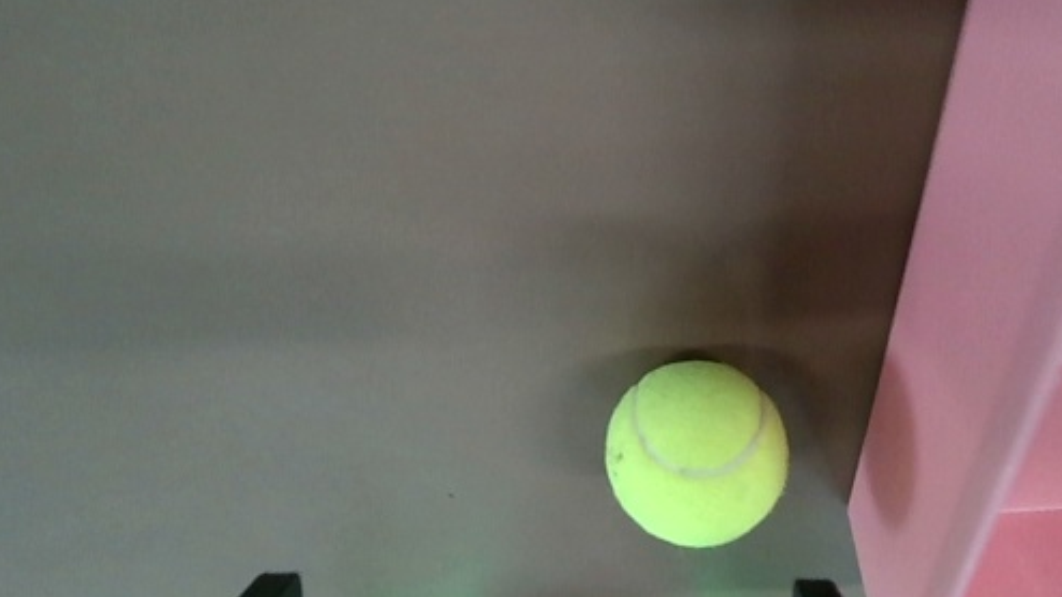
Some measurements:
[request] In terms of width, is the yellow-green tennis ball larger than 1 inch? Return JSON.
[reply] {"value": true}
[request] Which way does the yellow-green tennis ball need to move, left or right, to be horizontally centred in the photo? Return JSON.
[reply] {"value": "left"}
